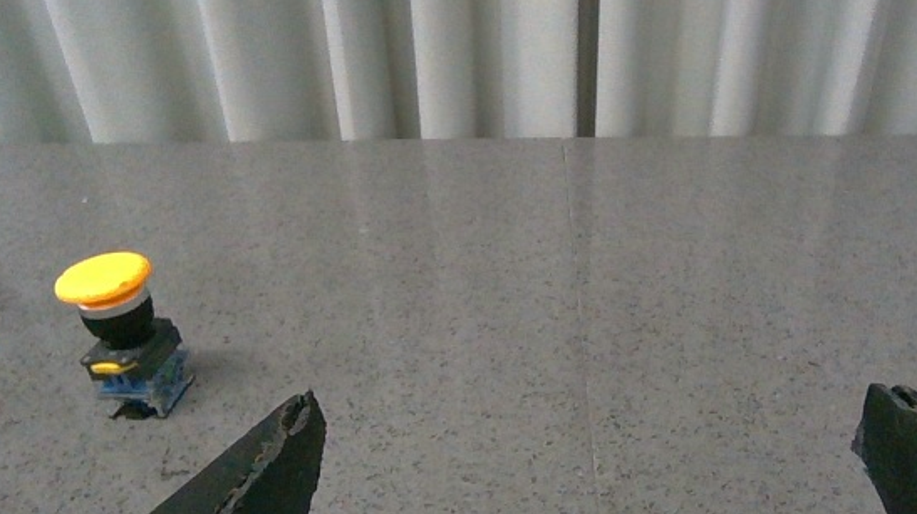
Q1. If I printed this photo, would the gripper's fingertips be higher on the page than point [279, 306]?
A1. no

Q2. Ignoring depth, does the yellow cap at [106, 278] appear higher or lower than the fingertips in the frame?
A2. higher

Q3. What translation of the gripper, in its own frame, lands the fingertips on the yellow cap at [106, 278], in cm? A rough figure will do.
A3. 19 centimeters left / 8 centimeters down / 17 centimeters forward

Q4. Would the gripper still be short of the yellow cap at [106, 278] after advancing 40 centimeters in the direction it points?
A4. no

